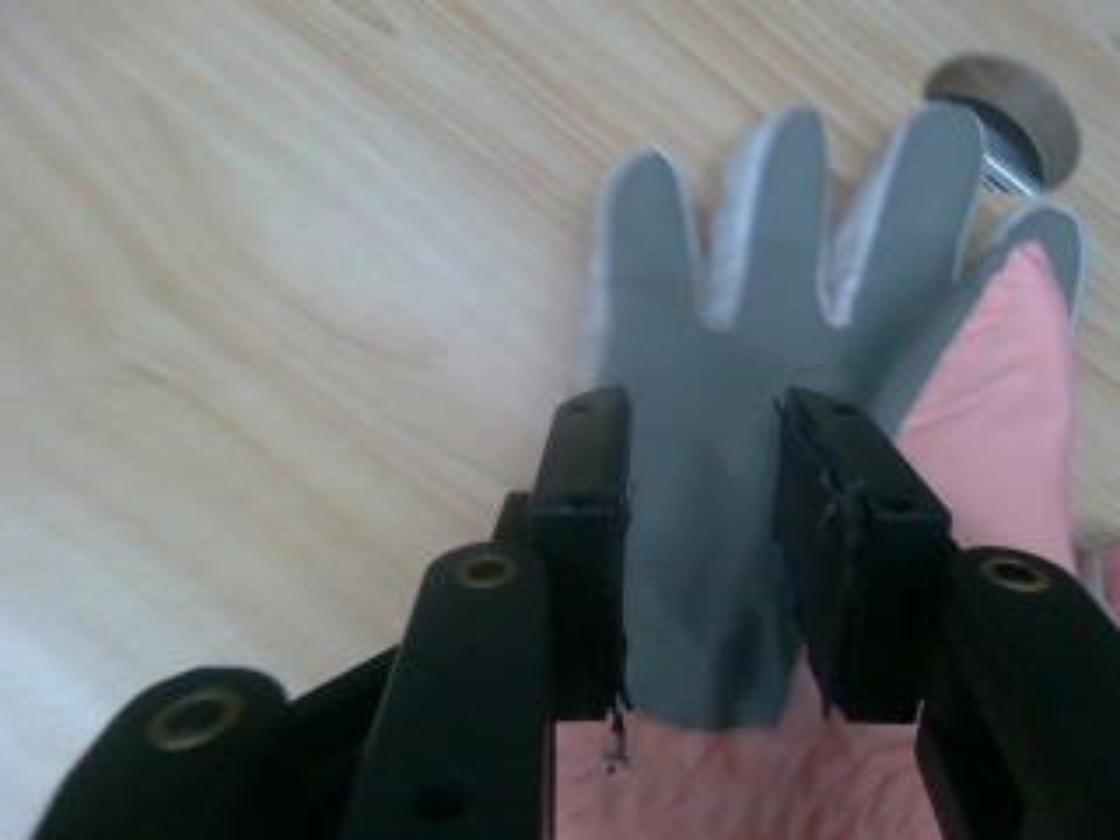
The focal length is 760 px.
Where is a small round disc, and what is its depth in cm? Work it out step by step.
Location: (1009, 103)
Edge pixels: (963, 53), (1056, 184)
Apparent size = sqrt((1056 - 963)^2 + (184 - 53)^2) = 161 px
Real size: about 4.9 cm
Depth = focal length * real size / apparent size = 760 * 4.9 / 161 = 23.1 cm
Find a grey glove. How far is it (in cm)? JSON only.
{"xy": [764, 264], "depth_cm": 16.5}
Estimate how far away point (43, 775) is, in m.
0.14
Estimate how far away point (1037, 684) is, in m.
0.06
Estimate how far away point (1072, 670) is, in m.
0.06
